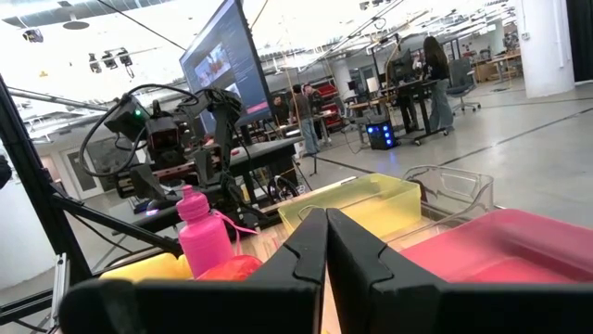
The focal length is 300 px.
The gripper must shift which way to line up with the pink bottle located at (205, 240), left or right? left
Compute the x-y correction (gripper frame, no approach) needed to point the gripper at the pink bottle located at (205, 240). left: 14.2 cm, down: 19.3 cm
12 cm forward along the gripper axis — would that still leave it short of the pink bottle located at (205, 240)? yes
